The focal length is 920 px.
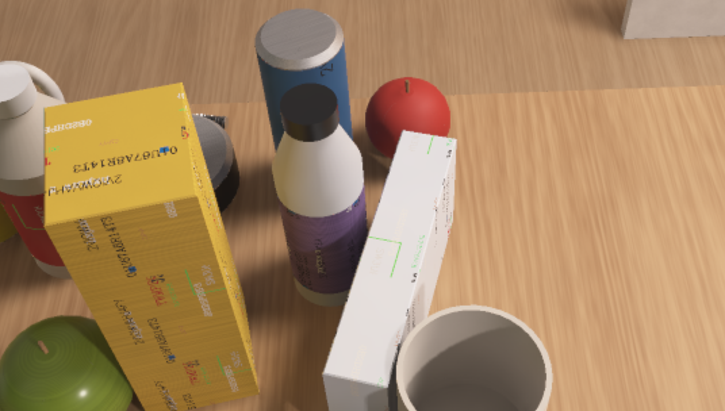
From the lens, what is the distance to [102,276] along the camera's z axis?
42.7 cm

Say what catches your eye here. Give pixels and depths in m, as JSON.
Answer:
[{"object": "box", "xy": [148, 245], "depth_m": 0.417}, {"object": "bottle", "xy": [319, 195], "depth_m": 0.496}]

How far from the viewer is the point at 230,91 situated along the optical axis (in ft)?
6.05

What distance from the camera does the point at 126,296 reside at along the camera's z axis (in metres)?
0.44

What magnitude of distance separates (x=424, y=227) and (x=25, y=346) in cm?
22.7

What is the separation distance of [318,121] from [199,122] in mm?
197

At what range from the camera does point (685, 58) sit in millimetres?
1835

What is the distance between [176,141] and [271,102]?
0.509ft

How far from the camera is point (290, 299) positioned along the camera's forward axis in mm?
589

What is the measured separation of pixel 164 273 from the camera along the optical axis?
436mm

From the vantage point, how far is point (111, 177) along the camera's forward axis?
406 mm

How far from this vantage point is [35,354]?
494mm

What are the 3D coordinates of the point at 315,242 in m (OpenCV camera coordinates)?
(-0.027, 0.021, 0.529)

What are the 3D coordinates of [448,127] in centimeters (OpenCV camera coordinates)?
(5.9, -5.4, 63.2)
